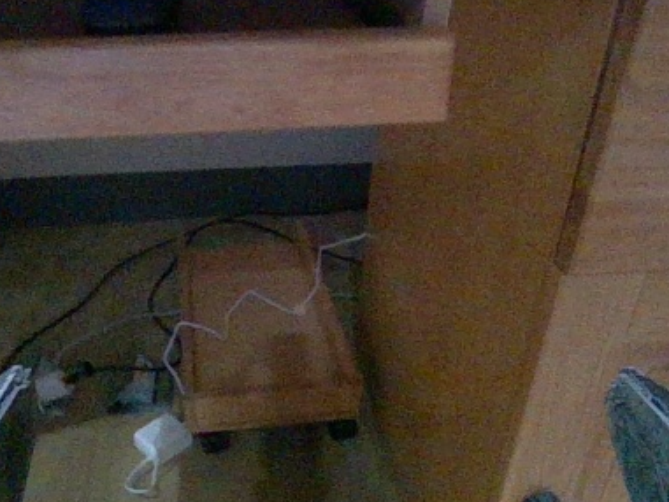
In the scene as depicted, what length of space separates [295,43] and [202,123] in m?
0.063

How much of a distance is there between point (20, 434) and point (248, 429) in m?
0.984

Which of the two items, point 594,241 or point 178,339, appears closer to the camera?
point 594,241

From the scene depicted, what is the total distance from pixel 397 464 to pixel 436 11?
2.158ft

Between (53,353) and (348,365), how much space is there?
0.493 m

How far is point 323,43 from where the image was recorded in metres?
0.356

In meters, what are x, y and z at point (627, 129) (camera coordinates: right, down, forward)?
(0.170, -0.071, 0.425)

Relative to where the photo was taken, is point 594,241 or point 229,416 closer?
point 594,241

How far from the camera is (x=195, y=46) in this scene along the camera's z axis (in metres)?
0.344

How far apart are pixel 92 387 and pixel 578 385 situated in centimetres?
81.5

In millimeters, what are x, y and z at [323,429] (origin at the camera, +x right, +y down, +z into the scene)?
(-18, 267, 1057)

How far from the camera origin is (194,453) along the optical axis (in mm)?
1002

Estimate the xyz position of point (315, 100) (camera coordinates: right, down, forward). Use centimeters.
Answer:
(-1.1, -7.9, 36.7)

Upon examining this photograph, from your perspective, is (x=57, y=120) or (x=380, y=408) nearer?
(x=57, y=120)

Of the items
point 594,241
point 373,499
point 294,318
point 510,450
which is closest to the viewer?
point 594,241

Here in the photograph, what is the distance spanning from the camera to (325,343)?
3.717ft

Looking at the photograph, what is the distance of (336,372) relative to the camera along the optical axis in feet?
3.517

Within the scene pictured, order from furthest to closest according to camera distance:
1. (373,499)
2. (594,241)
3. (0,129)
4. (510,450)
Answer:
(373,499) → (510,450) → (594,241) → (0,129)

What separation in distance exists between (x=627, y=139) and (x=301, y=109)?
19.9 cm

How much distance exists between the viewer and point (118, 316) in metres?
1.228

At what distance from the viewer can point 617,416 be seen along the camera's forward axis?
106mm

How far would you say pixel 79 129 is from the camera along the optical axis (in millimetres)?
347

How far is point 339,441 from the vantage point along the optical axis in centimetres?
103.9
